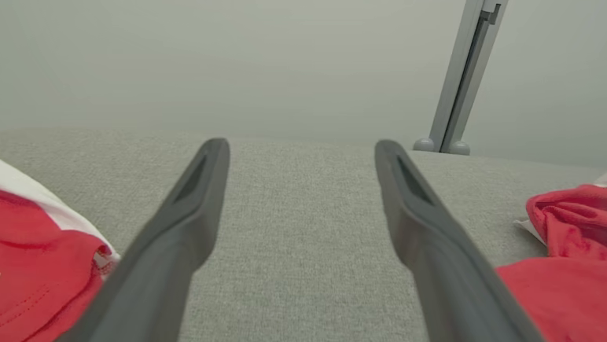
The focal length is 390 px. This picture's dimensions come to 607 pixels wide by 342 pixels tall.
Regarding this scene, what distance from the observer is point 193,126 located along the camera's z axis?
75.2 centimetres

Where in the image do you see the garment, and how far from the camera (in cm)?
[597,340], 20.2 cm

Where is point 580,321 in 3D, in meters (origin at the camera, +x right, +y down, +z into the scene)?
(0.152, 0.083, 0.214)

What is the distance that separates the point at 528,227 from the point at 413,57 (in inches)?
16.44

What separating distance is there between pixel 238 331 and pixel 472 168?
0.31 m

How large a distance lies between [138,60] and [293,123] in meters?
0.31

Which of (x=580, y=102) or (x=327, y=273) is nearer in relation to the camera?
(x=327, y=273)

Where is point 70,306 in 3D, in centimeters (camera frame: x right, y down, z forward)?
(-12.5, 7.2, 21.6)

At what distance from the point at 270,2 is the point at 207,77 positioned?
0.591 feet

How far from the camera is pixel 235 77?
696mm

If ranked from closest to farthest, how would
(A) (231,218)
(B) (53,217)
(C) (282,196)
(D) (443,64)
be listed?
1. (B) (53,217)
2. (A) (231,218)
3. (C) (282,196)
4. (D) (443,64)

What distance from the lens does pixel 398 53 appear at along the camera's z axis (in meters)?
0.66

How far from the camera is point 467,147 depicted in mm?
753

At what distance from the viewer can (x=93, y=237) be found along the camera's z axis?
236 millimetres

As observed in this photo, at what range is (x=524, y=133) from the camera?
731mm

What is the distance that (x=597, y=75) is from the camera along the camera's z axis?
2.154 ft

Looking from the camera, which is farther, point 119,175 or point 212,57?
point 212,57

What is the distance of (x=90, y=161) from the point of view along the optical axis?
1.221 ft
